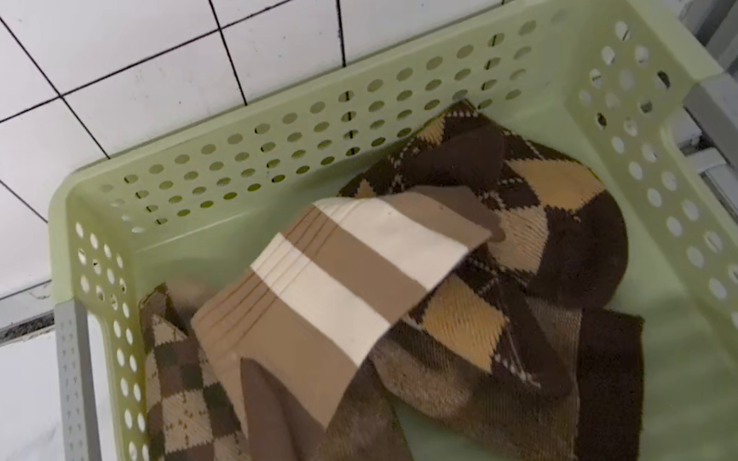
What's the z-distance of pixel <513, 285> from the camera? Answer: Looks like 31.0 cm.
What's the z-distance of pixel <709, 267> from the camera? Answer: Looks like 30.9 cm.
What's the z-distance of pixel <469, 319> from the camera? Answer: Looks like 28.3 cm.
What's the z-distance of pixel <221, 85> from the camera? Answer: Looks like 27.2 cm.
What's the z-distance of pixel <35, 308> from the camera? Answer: Looks like 35.2 cm.
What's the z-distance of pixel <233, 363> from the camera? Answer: Looks like 27.2 cm.
